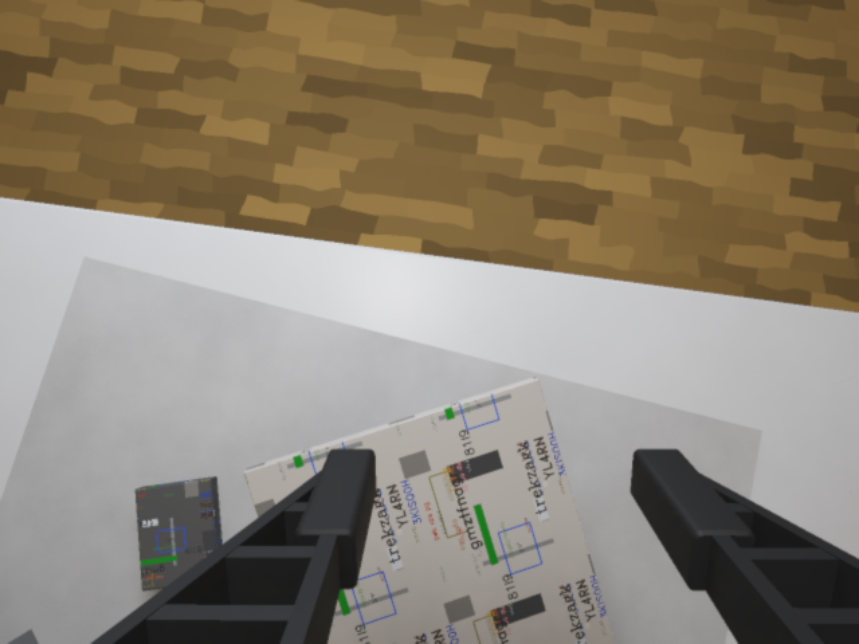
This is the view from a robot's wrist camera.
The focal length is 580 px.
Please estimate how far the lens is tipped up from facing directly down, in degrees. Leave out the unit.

7

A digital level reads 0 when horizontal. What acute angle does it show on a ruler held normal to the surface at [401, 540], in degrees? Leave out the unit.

81

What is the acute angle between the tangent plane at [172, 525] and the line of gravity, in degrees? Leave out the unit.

90

